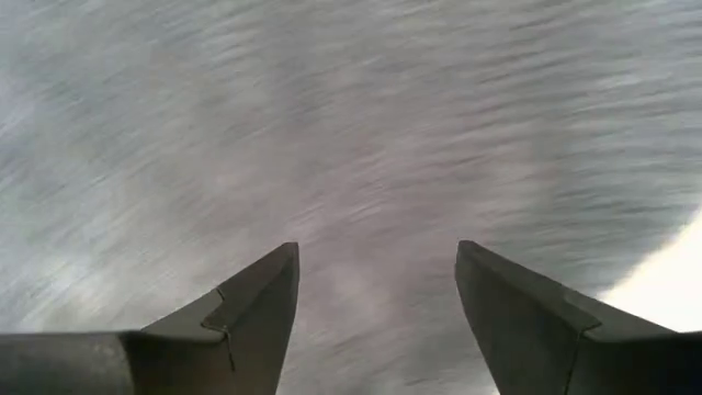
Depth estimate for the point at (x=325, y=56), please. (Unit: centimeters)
From where the picture was taken, the point at (x=325, y=56) is about 17.2 cm away.
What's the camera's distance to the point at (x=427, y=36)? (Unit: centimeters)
Relative to the camera, the point at (x=427, y=36) sits at a depth of 16.3 cm.
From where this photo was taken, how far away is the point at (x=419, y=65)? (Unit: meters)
In this image, the depth of the point at (x=419, y=65) is roughly 0.165 m.
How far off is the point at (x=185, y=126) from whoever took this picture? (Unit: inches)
The point at (x=185, y=126) lies at roughly 7.3 in from the camera.
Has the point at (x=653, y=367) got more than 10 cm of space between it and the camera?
no
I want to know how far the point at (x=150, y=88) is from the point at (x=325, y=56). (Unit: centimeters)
distance from the point at (x=150, y=88) to the point at (x=325, y=56) is roughly 9.6 cm
